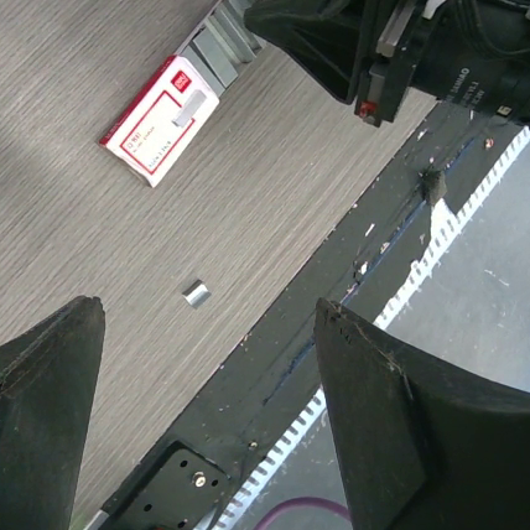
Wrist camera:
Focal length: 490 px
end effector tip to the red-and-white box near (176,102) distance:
17 centimetres
